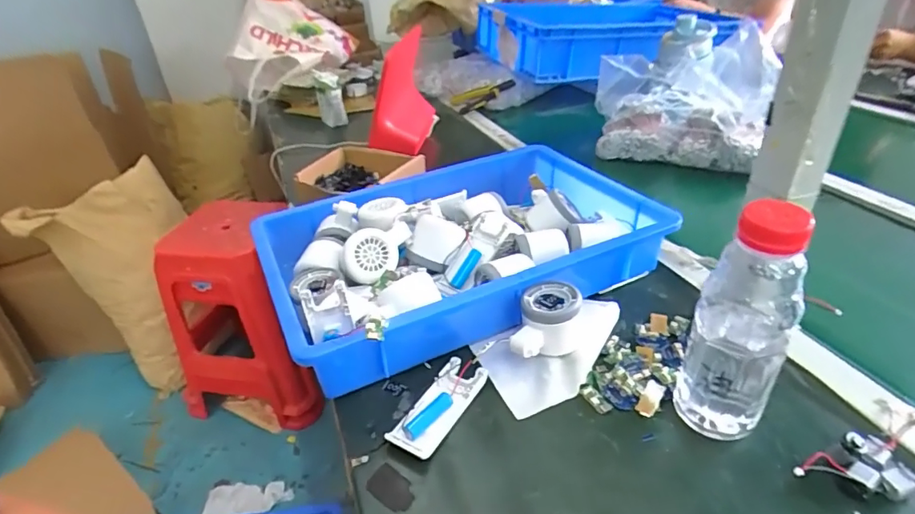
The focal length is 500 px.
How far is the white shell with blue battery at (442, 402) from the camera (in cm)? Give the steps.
Edge pixels: (480, 366), (406, 451)
Physical size ~ 10.0 cm
Size in the image = sqrt((480 - 406)**2 + (451 - 366)**2) = 113 px
Depth = focal length * physical size / size in the image = 500 * 10.0 / 113 = 44.2 cm
